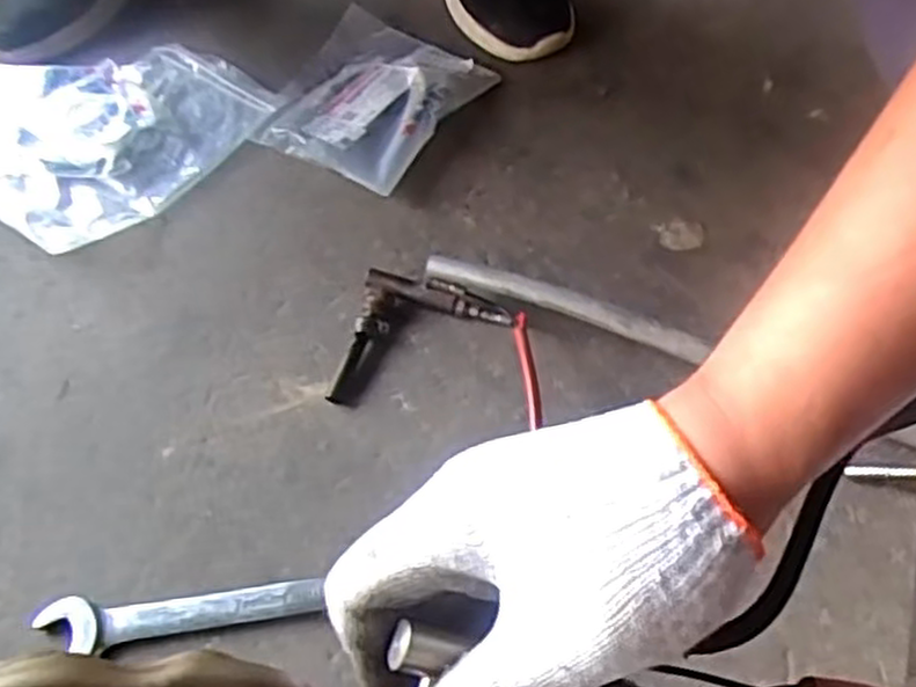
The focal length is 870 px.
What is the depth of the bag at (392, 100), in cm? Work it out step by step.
Edge pixels: (253, 140), (501, 78)
Actual size ≈ 22.4 cm
Size in the image = √((501 − 253)² + (140 − 78)²) = 256 px
Depth = focal length × actual size / size in the image = 870 × 22.4 / 256 = 76.1 cm
